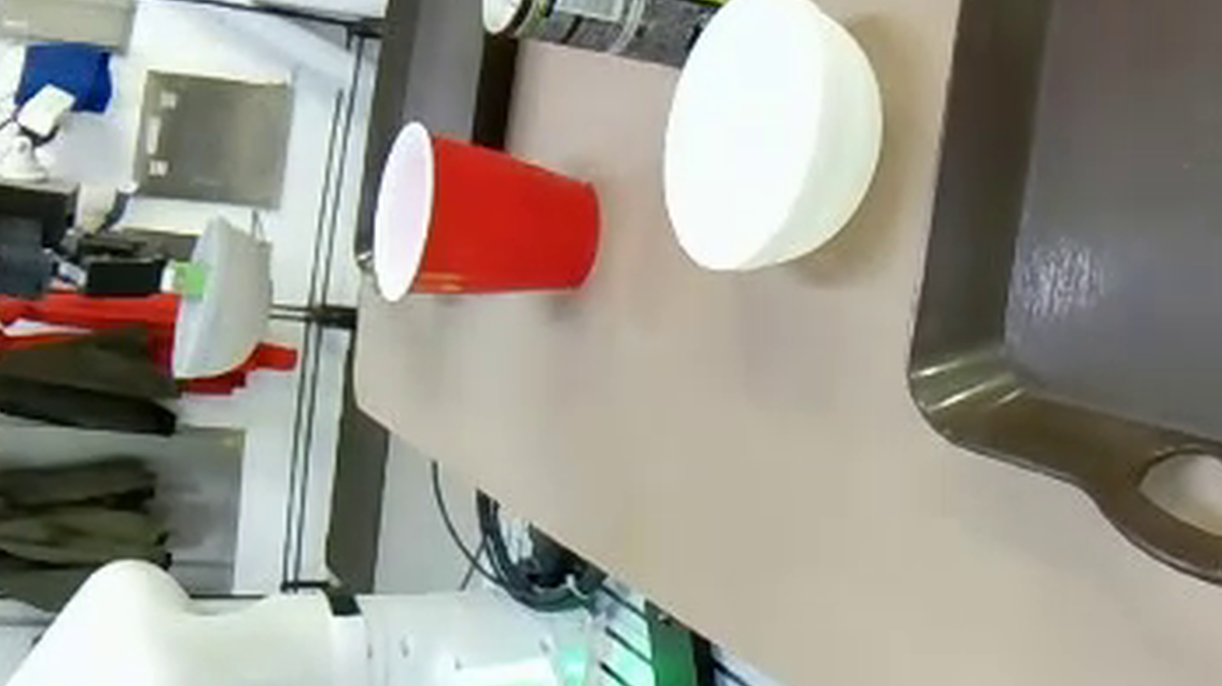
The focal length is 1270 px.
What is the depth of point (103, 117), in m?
3.528
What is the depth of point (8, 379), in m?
3.470
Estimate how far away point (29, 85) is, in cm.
335.5
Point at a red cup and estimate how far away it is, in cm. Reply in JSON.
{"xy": [474, 218], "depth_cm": 65.0}
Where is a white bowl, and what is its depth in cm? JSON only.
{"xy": [779, 103], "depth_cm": 45.8}
